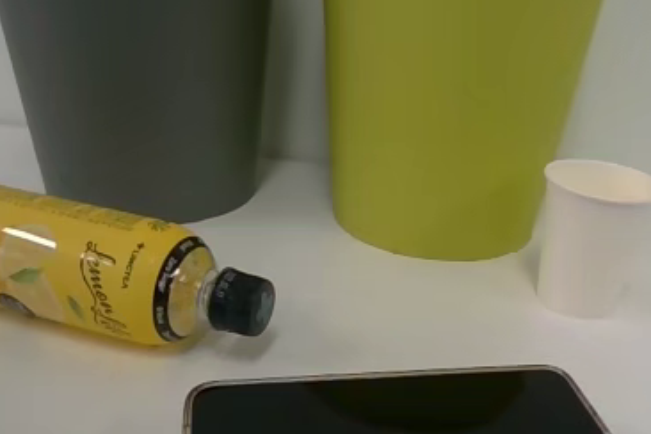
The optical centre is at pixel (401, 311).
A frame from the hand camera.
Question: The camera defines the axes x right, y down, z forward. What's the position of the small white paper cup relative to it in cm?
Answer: [11.2, -4.3, 40.1]

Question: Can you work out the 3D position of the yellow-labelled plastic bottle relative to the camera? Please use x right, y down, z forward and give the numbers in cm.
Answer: [-14.1, -2.1, 32.9]

